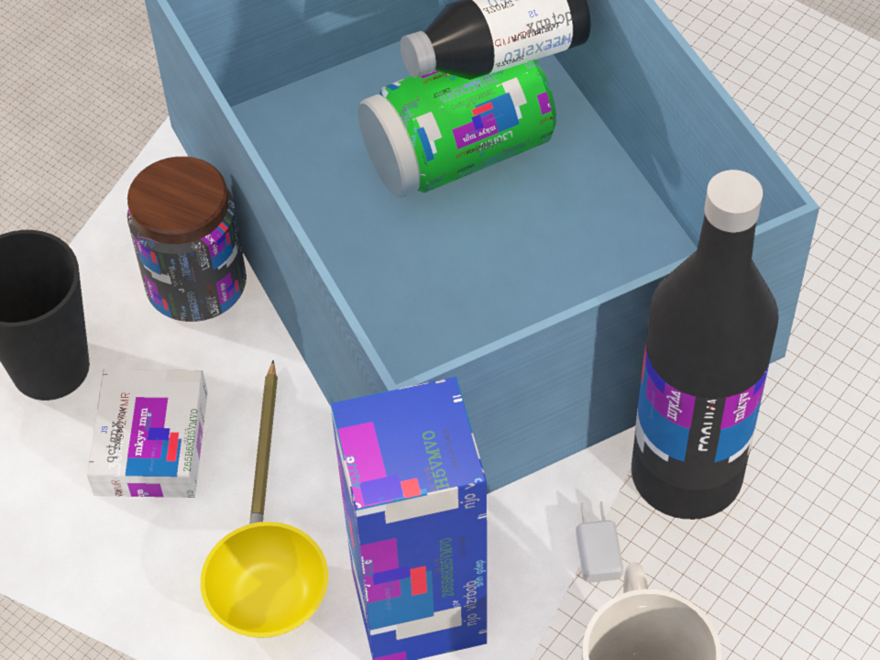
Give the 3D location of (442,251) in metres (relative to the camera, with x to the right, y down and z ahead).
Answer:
(0.002, -0.057, 1.388)

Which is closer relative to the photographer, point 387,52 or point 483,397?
point 483,397

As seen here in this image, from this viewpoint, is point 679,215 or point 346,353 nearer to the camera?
point 346,353

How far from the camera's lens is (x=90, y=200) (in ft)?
7.478

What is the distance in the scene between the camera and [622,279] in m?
1.370

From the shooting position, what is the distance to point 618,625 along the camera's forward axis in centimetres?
114.4

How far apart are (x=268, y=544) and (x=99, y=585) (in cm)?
11.3

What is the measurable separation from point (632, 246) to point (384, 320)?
7.50 inches

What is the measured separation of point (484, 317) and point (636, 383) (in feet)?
0.476

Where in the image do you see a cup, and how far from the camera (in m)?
[49,339], 1.256 m

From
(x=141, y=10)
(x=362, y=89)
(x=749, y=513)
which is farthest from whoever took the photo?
(x=141, y=10)

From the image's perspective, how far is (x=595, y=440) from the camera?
4.236 ft

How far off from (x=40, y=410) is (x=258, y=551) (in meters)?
0.197

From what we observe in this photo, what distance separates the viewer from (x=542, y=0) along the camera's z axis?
1340 mm

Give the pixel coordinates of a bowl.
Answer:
(264,579)

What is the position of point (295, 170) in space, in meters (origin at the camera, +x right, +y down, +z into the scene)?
(-0.109, -0.120, 1.433)

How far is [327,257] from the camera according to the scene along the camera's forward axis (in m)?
1.387

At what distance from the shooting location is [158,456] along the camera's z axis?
1264 mm

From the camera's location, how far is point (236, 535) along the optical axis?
1236 mm
